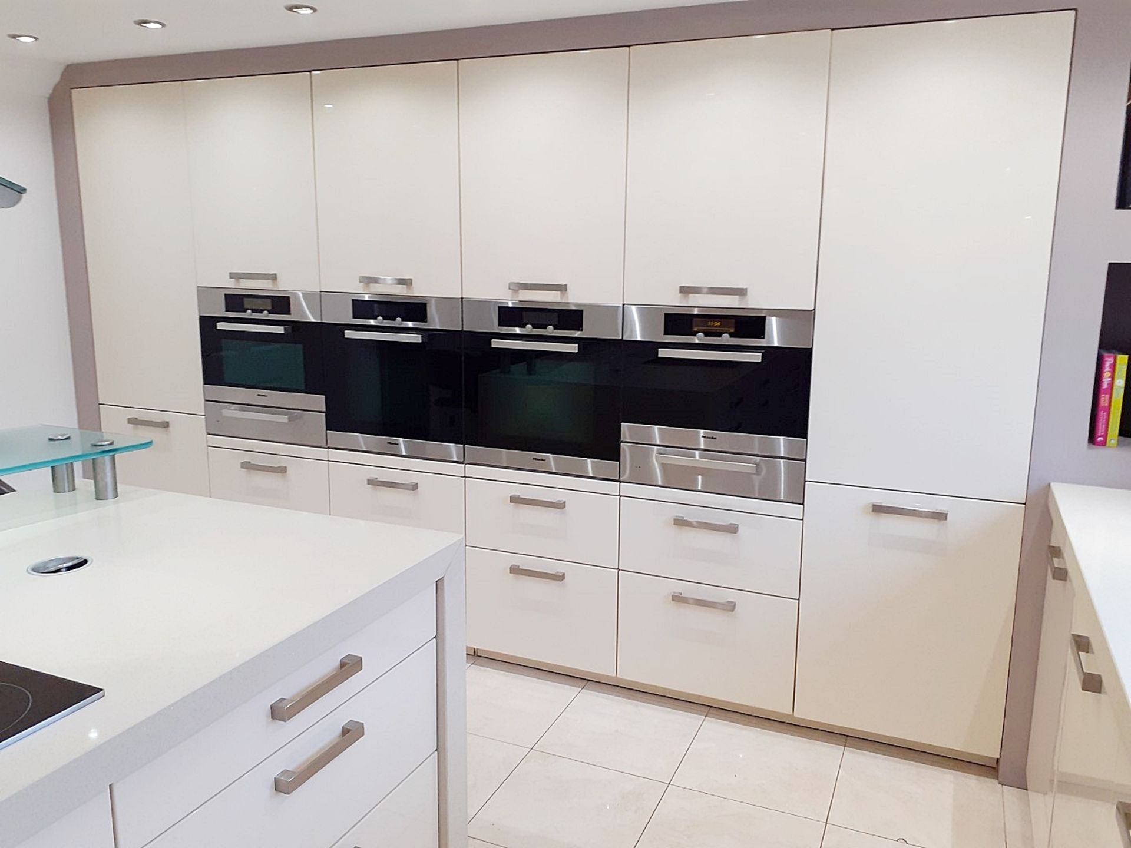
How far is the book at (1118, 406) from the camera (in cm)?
232.6
